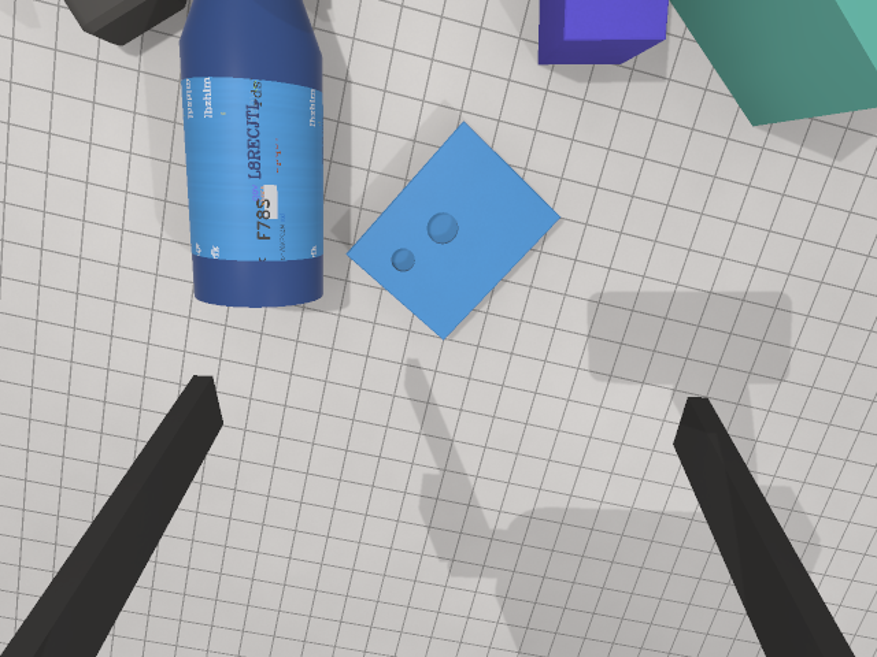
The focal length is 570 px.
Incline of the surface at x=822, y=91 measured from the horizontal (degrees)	90
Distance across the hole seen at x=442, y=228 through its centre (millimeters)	11
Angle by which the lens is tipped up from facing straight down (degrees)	15
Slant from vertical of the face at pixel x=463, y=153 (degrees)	90
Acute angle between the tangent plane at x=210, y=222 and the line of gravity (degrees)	63
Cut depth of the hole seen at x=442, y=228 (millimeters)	4
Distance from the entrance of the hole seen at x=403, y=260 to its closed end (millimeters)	4
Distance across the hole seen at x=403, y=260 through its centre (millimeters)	9
